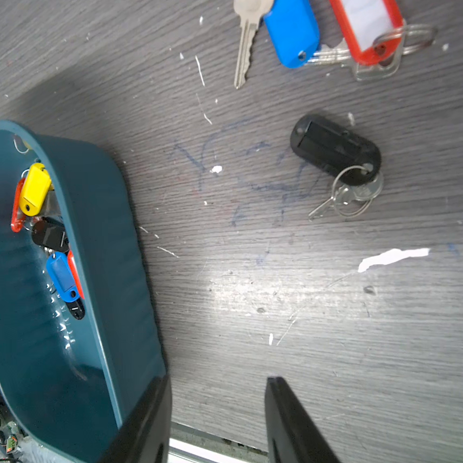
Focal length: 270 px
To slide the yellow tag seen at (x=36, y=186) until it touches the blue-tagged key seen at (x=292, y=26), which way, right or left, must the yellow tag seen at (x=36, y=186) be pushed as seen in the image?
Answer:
right
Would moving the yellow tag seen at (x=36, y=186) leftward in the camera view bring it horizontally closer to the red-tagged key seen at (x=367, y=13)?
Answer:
no
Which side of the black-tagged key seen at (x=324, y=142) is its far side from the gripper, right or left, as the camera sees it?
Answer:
right
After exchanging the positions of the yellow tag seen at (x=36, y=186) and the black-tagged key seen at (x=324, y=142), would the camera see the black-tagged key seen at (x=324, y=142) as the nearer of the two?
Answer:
no
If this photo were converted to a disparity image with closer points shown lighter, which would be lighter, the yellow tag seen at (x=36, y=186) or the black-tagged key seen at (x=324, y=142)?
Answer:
the black-tagged key
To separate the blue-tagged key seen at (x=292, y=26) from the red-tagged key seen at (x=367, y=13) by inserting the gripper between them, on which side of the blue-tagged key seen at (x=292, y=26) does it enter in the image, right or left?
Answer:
right
